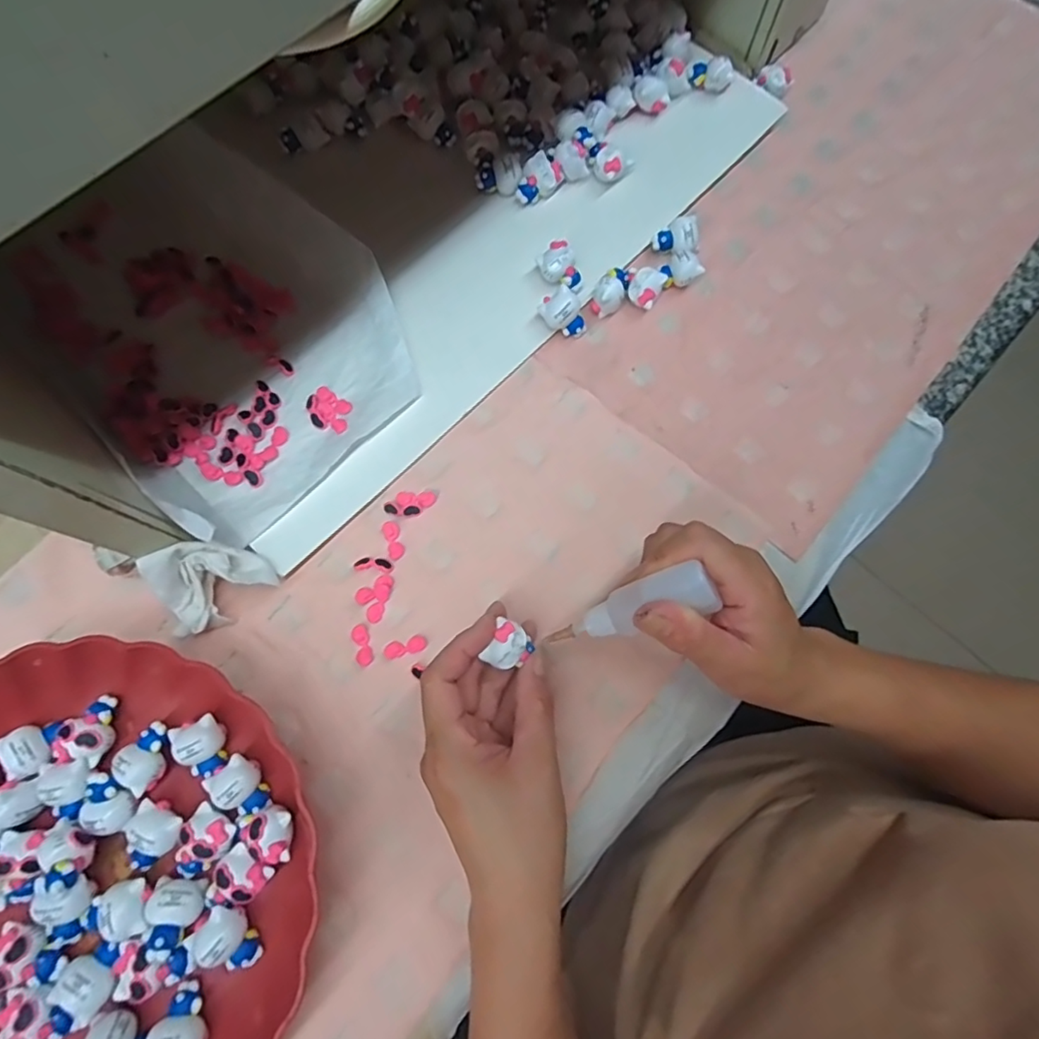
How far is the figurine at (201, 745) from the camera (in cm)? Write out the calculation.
Edges: (171, 755), (226, 731)
Real size ≈ 3.3 cm
Size in the image = √((226 − 171)² + (755 − 731)²) = 60 px
Focal length ≈ 560 px
Depth = focal length × real size ÷ size in the image = 560 × 3.3 ÷ 60 = 30.8 cm
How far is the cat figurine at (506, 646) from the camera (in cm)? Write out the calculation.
Edges: (520, 625), (498, 669)
Real size ≈ 2.7 cm
Size in the image = √((520 − 498)² + (669 − 625)²) = 49 px
Depth = focal length × real size ÷ size in the image = 560 × 2.7 ÷ 49 = 30.9 cm
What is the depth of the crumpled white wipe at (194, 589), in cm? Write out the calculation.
Edges: (174, 630), (275, 568)
Real size ≈ 6.8 cm
Size in the image = √((275 − 174)² + (630 − 568)²) = 119 px
Depth = focal length × real size ÷ size in the image = 560 × 6.8 ÷ 119 = 32.0 cm
